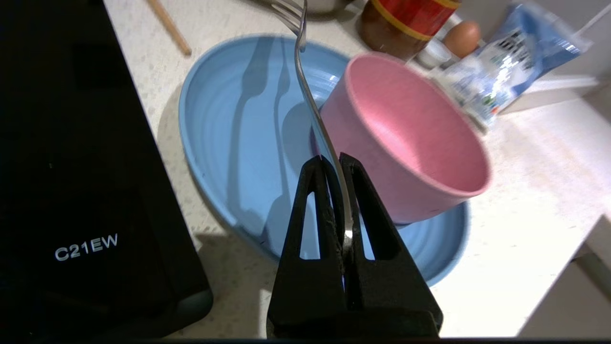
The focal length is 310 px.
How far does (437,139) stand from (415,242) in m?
0.087

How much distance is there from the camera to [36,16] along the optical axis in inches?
6.79

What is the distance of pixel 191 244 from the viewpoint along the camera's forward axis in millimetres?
138

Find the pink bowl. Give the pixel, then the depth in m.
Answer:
[410, 123], 0.253 m

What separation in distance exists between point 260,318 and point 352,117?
112mm

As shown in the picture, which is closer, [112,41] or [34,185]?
[34,185]

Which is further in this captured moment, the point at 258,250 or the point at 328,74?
the point at 328,74

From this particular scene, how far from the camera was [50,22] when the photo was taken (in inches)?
6.85

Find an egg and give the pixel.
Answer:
(461, 38)

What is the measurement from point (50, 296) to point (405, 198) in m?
0.162

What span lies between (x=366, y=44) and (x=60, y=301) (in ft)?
1.149

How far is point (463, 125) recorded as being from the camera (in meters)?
0.224

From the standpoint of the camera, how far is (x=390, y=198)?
0.581ft

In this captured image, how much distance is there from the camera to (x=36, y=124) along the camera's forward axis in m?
0.137

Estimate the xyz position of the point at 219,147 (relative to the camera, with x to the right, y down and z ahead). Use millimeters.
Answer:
(-50, -17, 180)

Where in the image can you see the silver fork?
(304, 81)

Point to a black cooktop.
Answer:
[72, 191]

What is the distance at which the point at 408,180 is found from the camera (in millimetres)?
162

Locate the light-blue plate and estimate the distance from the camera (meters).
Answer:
(229, 143), 0.186 meters

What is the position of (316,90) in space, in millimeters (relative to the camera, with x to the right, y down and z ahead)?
(8, -71, 256)

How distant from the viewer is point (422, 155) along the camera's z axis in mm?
247

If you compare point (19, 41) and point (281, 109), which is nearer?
point (19, 41)
